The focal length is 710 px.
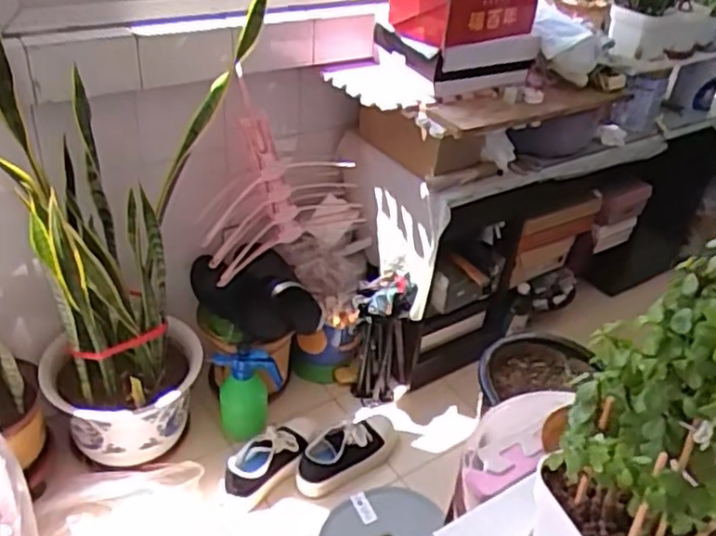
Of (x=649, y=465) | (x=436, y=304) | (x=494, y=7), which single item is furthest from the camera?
(x=436, y=304)

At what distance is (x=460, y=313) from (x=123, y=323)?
823 mm

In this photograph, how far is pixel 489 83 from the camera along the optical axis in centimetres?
155.9

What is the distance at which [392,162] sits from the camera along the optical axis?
5.138 ft

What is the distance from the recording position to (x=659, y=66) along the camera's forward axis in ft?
5.988

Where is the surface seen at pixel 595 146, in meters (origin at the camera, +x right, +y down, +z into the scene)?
(0.597, -0.306, 1.740)

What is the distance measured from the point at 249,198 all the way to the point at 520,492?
3.260 ft

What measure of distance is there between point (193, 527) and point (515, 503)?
98.8cm

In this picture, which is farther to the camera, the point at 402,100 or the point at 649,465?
the point at 402,100

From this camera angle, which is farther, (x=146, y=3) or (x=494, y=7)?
(x=494, y=7)

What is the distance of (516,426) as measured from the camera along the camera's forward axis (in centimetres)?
85.4

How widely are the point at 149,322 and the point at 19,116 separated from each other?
47.0cm

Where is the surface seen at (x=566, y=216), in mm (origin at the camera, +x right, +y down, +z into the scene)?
(531, -132, 1780)

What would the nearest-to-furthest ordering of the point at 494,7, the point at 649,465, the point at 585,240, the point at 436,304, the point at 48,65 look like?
the point at 649,465 → the point at 48,65 → the point at 494,7 → the point at 436,304 → the point at 585,240

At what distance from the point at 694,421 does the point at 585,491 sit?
0.460ft

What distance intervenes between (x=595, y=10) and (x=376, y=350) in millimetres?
1052

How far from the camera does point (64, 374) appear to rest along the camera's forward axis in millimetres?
1463

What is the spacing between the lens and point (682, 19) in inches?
71.05

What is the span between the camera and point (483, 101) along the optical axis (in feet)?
5.211

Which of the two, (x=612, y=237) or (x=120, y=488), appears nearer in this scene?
(x=120, y=488)

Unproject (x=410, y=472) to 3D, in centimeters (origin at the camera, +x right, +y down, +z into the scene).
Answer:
(12.0, 46.7, 163.4)

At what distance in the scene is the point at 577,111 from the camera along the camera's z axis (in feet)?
5.351

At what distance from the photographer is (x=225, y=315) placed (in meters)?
1.632
